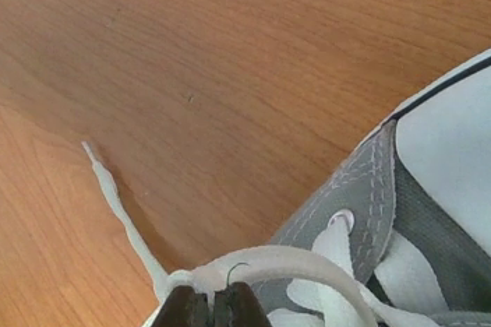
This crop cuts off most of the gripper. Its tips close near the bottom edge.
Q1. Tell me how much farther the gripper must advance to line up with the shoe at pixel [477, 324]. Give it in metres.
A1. 0.013

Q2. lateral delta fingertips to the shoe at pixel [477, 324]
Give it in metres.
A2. right: 0.056

